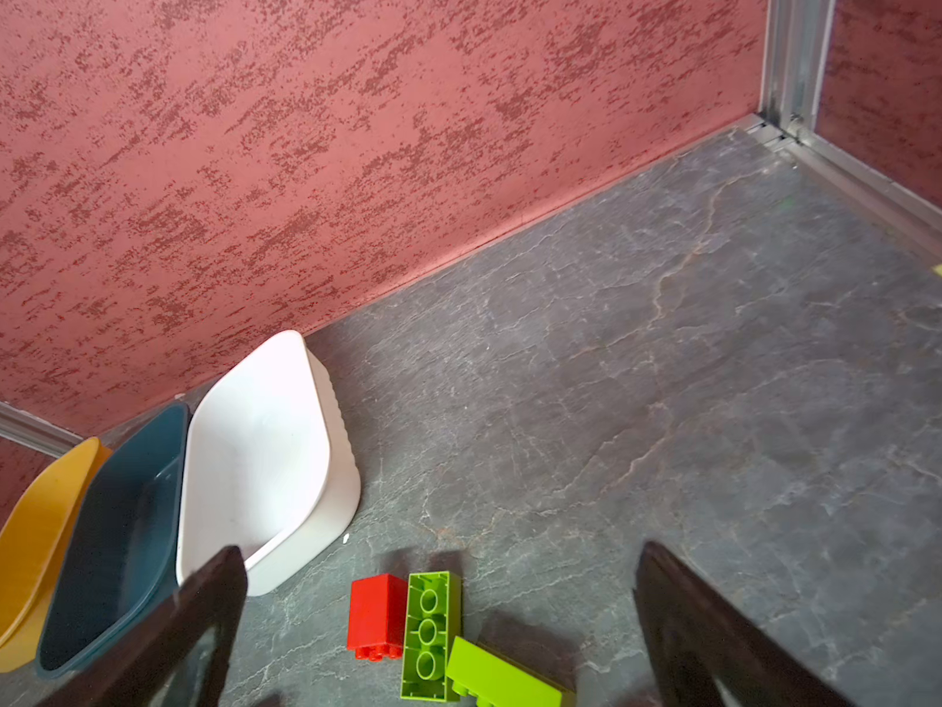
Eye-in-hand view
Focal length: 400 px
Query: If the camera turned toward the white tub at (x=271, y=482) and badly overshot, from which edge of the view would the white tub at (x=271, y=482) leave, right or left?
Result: right
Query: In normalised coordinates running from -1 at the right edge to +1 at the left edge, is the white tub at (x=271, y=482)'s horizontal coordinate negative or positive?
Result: positive
